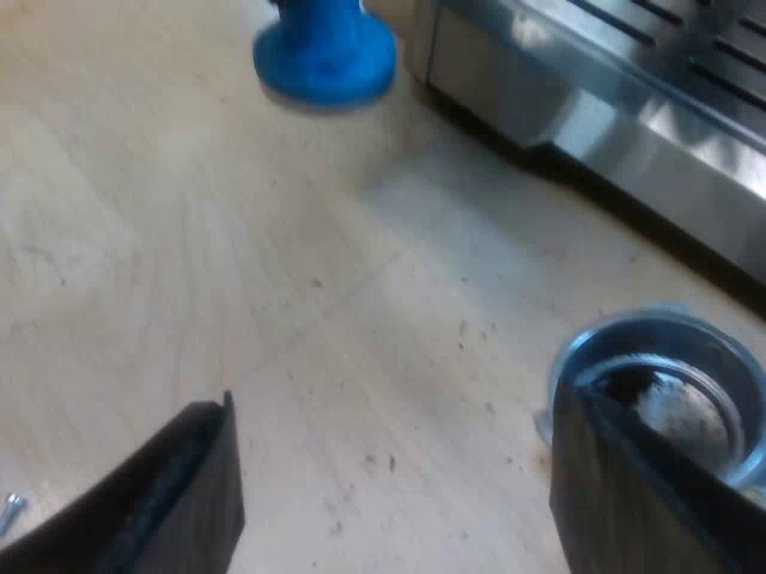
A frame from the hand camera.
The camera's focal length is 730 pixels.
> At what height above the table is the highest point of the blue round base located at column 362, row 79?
70 millimetres
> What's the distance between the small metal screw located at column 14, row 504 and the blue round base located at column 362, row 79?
180 millimetres
